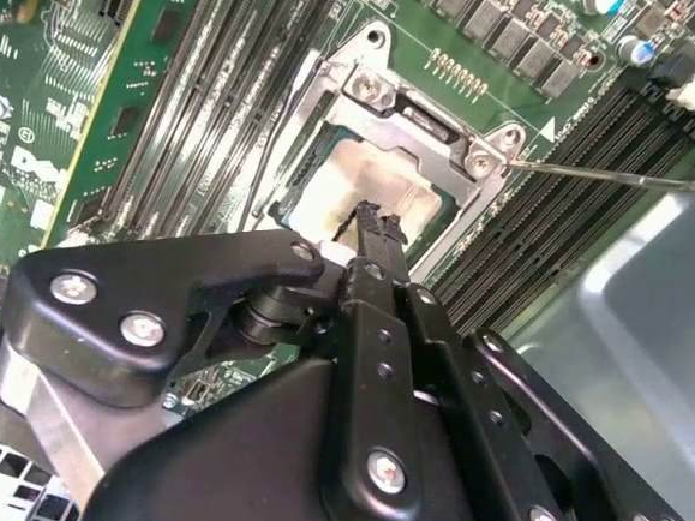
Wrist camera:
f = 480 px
[request] For this photo, is the thin metal lever seen at (625, 177) or the point at (235, 377) closer to the camera?
[reply] the thin metal lever seen at (625, 177)
[request] Compare the point at (316, 379) with the point at (468, 36): which one is closer to the camera?
[reply] the point at (316, 379)
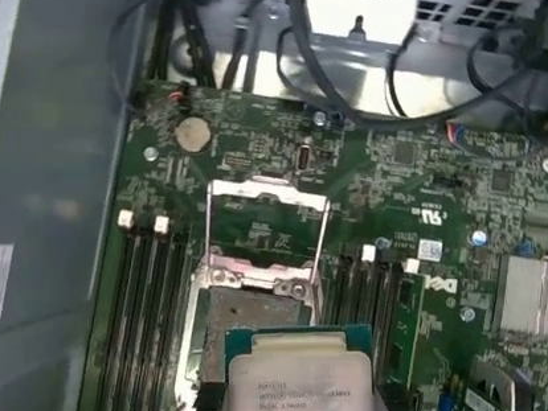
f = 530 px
[request] For this photo, is the point at (424, 198) or the cpu cover seen at (264, 189) closer to the camera?
[reply] the cpu cover seen at (264, 189)
[request] Compare the point at (489, 167) with the point at (1, 184): which one is closer to the camera?
[reply] the point at (1, 184)
